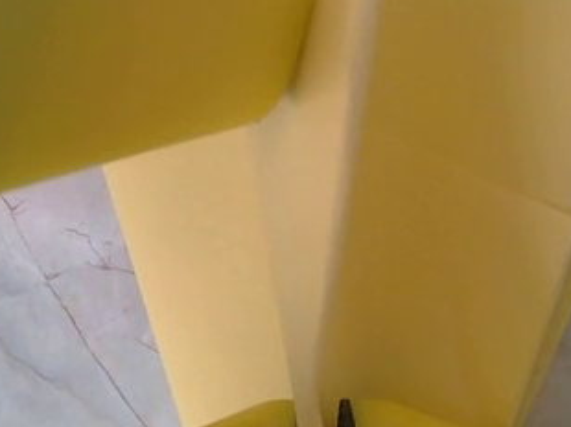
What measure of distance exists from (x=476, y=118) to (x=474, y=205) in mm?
10

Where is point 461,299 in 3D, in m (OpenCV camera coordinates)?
(0.021, 0.010, 0.086)

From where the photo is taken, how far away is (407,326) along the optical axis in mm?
89

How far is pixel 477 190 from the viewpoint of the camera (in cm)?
8.3

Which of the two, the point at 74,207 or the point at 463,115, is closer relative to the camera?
the point at 463,115

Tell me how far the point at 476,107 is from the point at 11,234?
0.286ft

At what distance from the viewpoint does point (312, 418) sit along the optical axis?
9.4 centimetres

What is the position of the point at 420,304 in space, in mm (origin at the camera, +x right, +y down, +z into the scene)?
(16, 11, 88)

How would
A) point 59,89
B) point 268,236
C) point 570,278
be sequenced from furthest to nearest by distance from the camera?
point 268,236 → point 570,278 → point 59,89

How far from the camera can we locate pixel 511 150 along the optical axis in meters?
0.081

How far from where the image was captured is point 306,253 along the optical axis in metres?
0.097

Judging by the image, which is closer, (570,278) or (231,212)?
(570,278)

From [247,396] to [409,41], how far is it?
0.055 meters

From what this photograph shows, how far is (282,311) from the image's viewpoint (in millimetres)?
101

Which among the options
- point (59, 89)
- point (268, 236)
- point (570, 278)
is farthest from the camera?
point (268, 236)

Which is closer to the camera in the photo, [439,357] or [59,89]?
[59,89]

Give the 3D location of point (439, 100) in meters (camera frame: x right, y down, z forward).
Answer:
(0.018, -0.013, 0.083)

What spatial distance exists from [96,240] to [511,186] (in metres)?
0.069

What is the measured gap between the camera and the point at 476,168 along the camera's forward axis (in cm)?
8.3

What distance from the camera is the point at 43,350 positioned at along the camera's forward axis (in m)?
0.128

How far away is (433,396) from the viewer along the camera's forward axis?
8.9cm

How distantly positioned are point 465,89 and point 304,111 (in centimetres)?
2.2
